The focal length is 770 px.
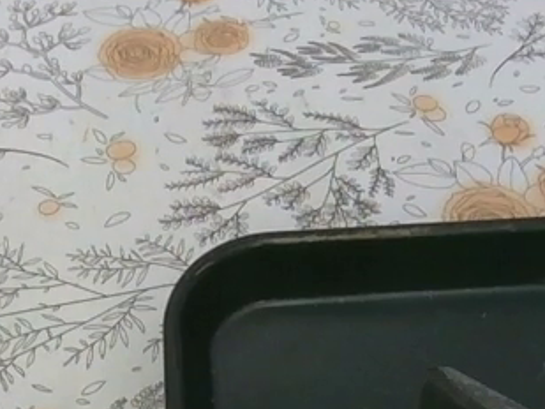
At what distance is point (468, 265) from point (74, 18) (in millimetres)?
232

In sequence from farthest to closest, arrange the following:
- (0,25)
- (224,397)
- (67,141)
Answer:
1. (0,25)
2. (67,141)
3. (224,397)

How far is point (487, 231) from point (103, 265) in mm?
143

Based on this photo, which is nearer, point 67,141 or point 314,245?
point 314,245

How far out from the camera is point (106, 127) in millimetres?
341

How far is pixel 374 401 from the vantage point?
10.21 inches

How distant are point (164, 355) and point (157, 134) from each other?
126mm

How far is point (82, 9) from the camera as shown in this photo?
1.300 feet

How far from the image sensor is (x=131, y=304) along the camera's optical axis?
11.02 inches

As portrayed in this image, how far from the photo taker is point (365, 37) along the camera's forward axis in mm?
389

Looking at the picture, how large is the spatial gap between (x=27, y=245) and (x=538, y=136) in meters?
0.224

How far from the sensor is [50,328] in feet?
0.889

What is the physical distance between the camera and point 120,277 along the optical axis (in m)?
0.288

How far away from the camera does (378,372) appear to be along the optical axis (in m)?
0.267

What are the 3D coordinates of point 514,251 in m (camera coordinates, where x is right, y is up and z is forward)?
(0.088, -0.018, 0.287)

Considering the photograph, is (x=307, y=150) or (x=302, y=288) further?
(x=307, y=150)

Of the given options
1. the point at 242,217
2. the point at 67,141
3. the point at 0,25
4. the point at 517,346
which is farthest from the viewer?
the point at 0,25

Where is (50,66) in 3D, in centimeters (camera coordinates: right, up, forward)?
(-10.7, 6.6, 36.7)

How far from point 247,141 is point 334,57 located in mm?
71

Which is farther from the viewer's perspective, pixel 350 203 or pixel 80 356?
pixel 350 203

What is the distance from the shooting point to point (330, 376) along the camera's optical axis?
0.264 metres

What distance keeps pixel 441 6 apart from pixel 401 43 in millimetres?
38

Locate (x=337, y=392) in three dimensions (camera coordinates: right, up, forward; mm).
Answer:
(22, -65, 260)
